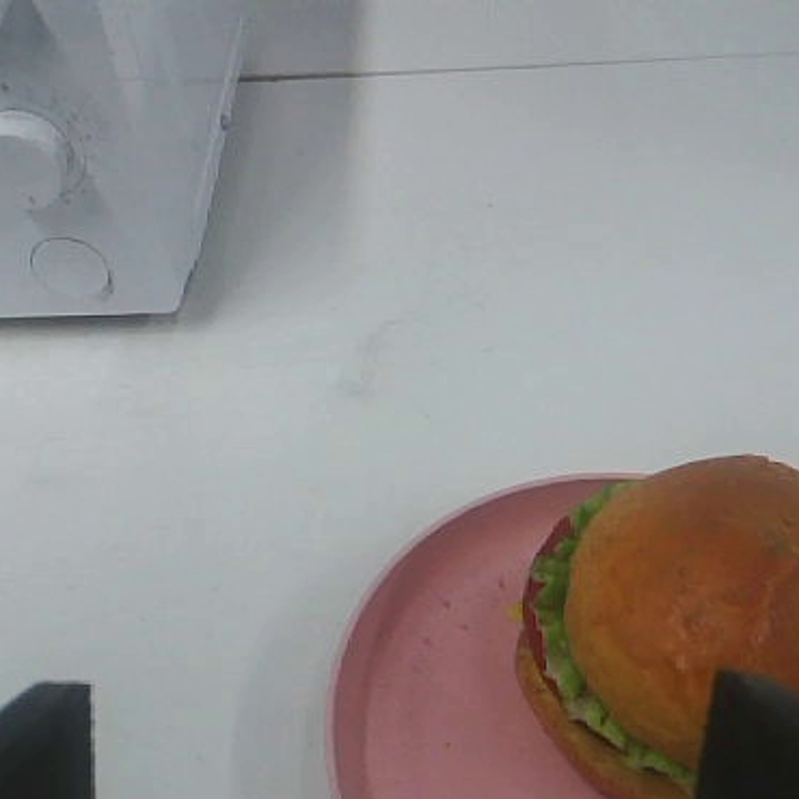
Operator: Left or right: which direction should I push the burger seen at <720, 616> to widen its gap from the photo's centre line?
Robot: right
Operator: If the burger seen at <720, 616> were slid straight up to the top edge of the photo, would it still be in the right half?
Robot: yes
